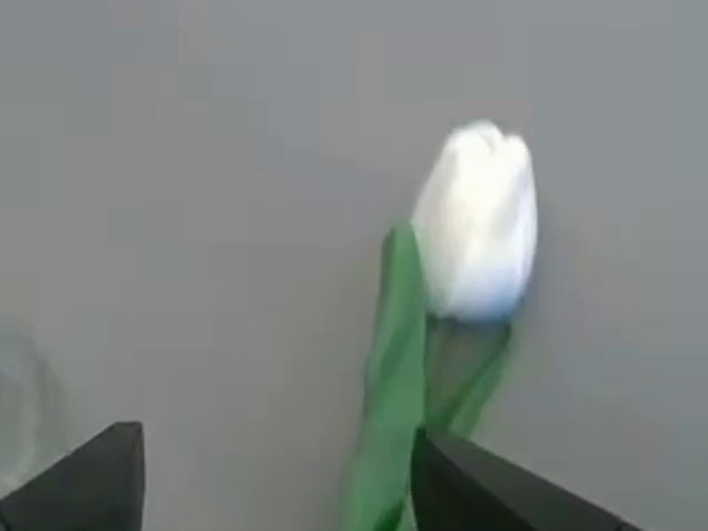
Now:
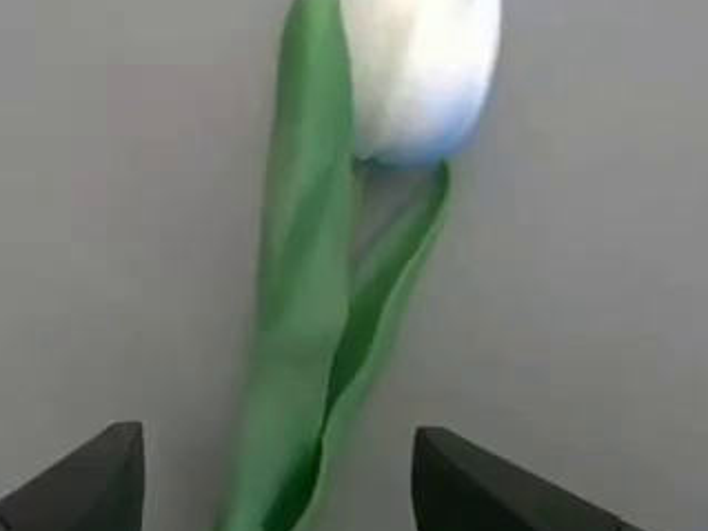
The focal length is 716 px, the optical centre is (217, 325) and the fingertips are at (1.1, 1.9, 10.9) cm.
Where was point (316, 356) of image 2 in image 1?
[401, 436]
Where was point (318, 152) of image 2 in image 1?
[401, 310]
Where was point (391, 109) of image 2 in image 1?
[455, 290]
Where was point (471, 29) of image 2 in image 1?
[511, 247]
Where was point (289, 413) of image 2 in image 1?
[385, 480]
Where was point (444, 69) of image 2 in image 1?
[491, 268]
